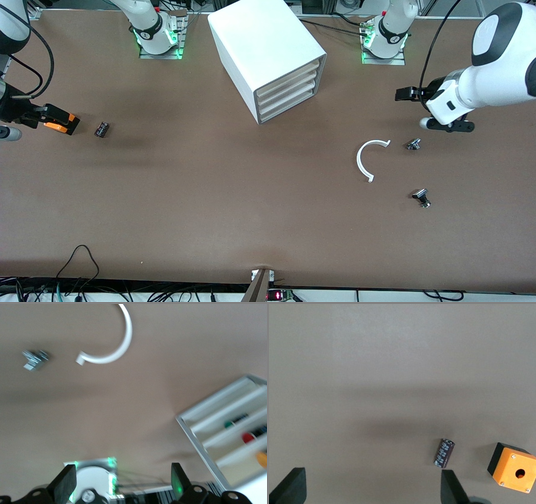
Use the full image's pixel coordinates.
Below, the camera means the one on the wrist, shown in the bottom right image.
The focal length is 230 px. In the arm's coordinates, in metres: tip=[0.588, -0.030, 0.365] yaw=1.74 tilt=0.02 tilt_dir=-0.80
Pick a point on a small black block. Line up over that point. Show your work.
Small black block: at (445, 453)
Going straight down, the gripper lands at: (387, 397)
Gap right in the image ~ 0.130 m
Gap up in the image ~ -0.127 m
Image right, in the arm's axes = (cos(yaw), sin(yaw)) = (cos(1.74), sin(1.74)) = (-0.168, 0.986)
Image up, in the arm's axes = (-sin(yaw), cos(yaw)) = (-0.986, -0.168)
Move = gap right * image right + gap up * image up = 0.130 * (-0.168, 0.986) + (-0.127) * (-0.986, -0.168) = (0.103, 0.150) m
New position = tip + move = (0.588, -0.030) + (0.103, 0.150) = (0.691, 0.120) m
Distance to move = sqrt(0.103**2 + 0.150**2) = 0.182 m
Lined up before the move (within 0.02 m)? 0.182 >= 0.02, so no
